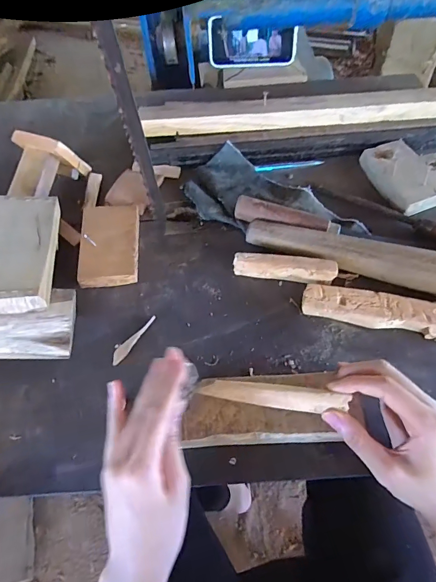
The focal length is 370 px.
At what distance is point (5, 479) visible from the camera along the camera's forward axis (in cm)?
33.3

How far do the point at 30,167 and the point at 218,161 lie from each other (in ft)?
0.840

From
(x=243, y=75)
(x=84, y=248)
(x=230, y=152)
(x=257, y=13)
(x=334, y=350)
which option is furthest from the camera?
(x=243, y=75)

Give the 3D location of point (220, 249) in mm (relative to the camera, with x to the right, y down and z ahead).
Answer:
(3, -52, 467)

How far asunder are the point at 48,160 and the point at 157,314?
264mm

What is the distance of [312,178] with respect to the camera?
1.770 ft

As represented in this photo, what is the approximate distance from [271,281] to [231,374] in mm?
125

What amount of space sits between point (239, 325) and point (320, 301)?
0.091m

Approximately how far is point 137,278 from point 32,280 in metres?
0.119

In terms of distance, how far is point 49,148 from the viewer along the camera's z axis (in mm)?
489

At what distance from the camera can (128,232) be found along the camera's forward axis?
465 mm

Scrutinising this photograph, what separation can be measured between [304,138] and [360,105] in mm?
105

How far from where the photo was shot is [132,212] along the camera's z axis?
1.609 ft

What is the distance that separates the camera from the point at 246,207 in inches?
18.38

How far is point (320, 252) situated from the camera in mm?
433

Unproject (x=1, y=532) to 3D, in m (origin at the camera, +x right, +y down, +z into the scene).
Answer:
(-0.530, 0.593, 0.910)

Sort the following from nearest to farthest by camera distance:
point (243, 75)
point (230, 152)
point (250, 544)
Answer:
point (230, 152) < point (243, 75) < point (250, 544)

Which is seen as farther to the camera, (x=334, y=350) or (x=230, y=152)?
(x=230, y=152)

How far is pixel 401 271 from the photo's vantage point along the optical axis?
403mm

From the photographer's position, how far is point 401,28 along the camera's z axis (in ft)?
3.369

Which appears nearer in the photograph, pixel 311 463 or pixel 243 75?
pixel 311 463

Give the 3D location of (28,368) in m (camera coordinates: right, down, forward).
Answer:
(-0.199, 0.082, 0.391)

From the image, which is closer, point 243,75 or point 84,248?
point 84,248
